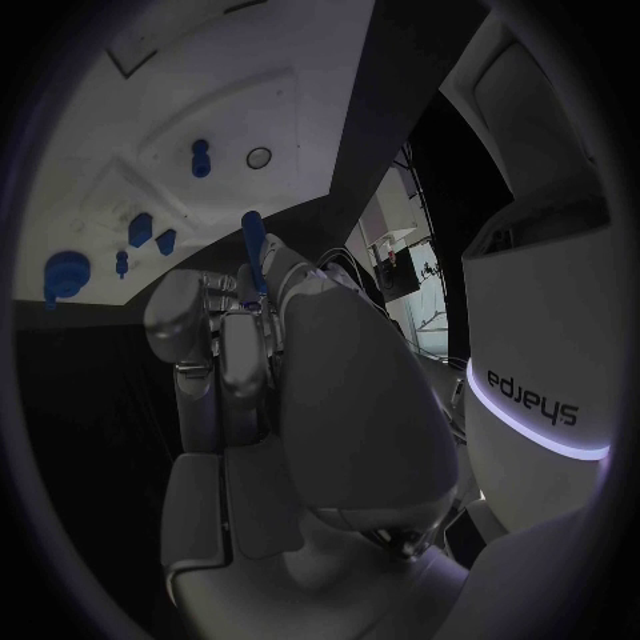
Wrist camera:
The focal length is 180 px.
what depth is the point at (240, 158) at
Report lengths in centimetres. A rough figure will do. 12 cm.
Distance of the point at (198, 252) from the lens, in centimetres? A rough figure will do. 22 cm.
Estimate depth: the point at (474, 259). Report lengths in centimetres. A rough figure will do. 13 cm.
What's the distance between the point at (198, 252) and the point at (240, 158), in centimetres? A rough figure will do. 15 cm.
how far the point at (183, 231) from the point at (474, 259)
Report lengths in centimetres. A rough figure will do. 31 cm.
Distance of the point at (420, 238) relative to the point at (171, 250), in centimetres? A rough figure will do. 322 cm.
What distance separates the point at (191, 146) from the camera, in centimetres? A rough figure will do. 8 cm.
